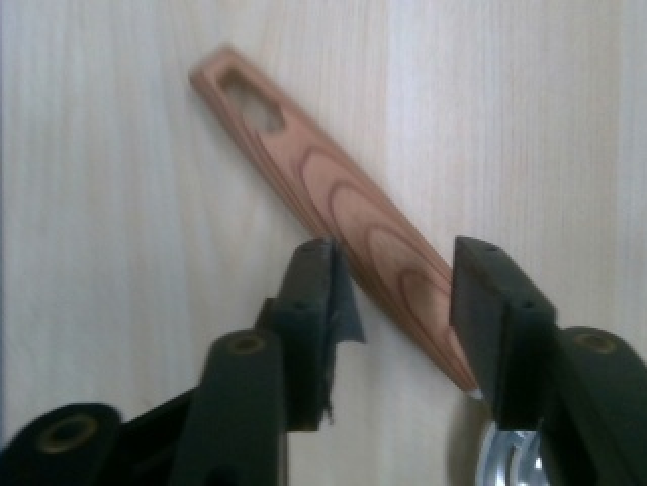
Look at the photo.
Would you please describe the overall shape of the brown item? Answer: It is long and slender, with gently curved sides.
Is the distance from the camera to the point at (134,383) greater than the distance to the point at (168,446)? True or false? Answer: True.
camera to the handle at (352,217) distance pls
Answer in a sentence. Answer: It's about 11.2 centimetres away.
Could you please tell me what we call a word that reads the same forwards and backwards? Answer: A palindrome
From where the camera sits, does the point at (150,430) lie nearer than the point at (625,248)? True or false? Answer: True.
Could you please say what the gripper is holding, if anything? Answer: The gripper does not appear to be holding anything firmly, as its jaws are open on either side of the brown handle.
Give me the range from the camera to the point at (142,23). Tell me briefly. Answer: 13.0 centimetres.
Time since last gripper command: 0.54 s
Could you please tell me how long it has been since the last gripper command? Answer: It has been 0.54 s since the last gripper command.
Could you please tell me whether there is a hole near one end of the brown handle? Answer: Yes, there is a hole near one end of the brown handle.
